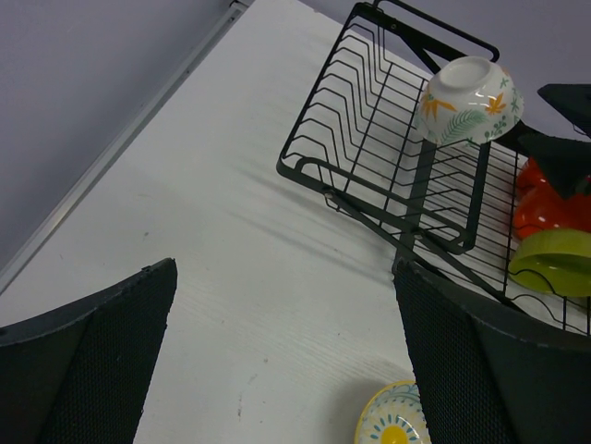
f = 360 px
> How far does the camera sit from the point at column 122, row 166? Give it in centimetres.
43.2 centimetres.
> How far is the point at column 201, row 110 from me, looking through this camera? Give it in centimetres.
48.7 centimetres.
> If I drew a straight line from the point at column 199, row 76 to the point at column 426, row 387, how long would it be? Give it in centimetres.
50.8 centimetres.
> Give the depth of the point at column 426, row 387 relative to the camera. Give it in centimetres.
11.1 centimetres.
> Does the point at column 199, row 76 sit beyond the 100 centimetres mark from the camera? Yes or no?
No.
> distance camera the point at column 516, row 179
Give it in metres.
0.539 metres.
